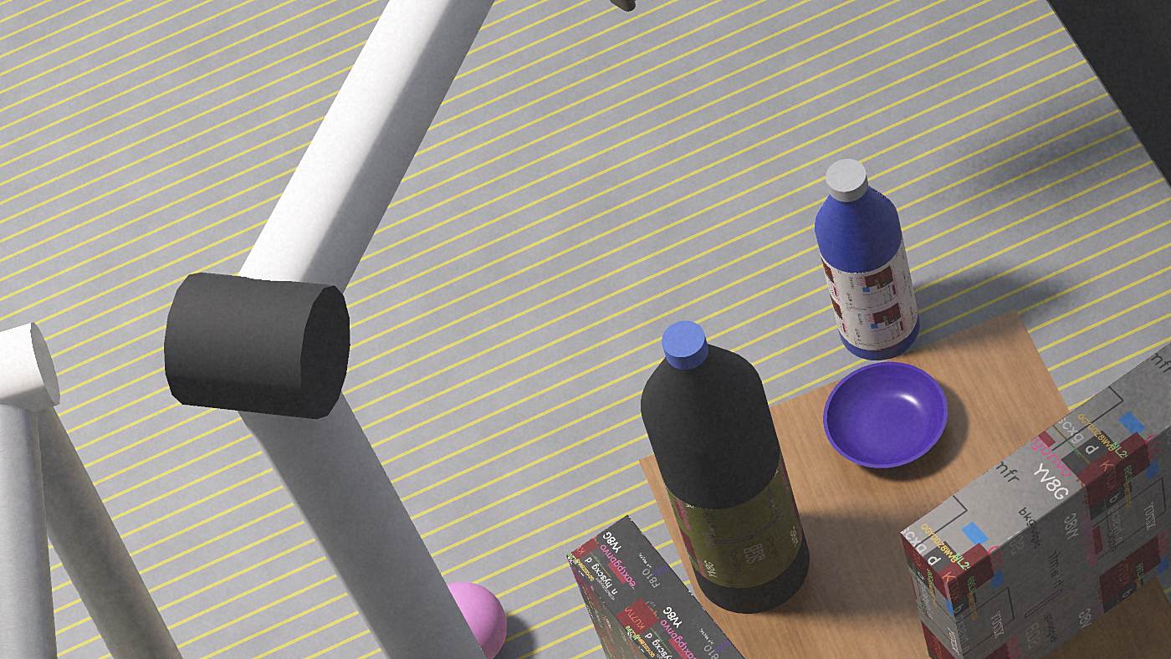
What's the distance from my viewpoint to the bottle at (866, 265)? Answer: 8.5 feet
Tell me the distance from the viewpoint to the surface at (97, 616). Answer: 7.8 feet
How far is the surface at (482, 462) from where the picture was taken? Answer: 8.9 feet
